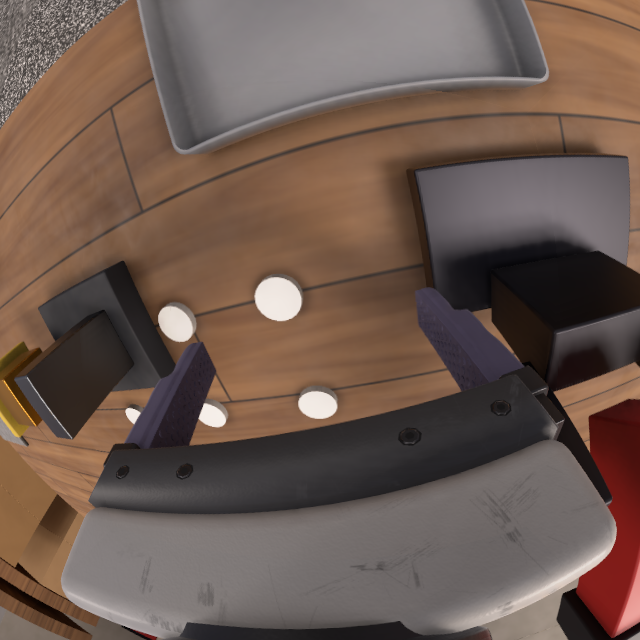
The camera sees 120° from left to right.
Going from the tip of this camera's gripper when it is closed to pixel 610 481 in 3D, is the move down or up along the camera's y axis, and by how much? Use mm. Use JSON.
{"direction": "down", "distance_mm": 75}

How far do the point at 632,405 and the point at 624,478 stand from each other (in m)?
0.041

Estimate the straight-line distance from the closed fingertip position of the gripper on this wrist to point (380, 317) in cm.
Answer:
9.8

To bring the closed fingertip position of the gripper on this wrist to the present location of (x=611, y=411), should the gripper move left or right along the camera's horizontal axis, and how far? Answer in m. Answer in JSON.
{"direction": "right", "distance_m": 0.160}

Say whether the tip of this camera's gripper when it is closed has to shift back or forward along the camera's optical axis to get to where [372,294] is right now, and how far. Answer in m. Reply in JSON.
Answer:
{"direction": "forward", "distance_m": 0.074}

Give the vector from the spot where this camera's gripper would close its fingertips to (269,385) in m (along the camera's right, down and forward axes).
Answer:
(-0.042, 0.055, 0.127)

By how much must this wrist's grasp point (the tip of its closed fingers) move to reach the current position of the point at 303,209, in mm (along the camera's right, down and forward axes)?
(-6, -83, 48)

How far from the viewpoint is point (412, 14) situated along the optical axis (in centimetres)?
12.1

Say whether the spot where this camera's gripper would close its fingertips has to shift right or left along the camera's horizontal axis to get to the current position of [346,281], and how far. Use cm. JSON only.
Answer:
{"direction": "right", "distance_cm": 2.5}

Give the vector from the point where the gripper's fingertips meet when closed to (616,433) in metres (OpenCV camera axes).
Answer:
(0.147, 0.048, -0.063)

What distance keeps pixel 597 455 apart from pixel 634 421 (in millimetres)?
39

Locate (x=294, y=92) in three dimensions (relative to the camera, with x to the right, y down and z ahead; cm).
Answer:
(-1.6, -14.6, 15.8)

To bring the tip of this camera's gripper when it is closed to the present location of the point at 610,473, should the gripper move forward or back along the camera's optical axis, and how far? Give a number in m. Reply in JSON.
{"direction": "back", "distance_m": 0.063}

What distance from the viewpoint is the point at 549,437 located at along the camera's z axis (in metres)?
0.046

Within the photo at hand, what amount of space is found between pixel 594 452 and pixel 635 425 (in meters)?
0.042

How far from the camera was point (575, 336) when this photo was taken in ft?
0.348

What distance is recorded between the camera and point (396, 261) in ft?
0.695

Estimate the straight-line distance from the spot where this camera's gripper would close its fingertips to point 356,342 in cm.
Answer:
10.2

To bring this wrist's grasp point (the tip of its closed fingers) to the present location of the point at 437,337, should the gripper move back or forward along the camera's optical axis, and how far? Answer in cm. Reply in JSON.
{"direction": "back", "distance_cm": 3.1}

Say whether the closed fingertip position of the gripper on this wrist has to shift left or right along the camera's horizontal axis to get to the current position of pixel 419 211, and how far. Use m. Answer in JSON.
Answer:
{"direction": "right", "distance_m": 0.066}
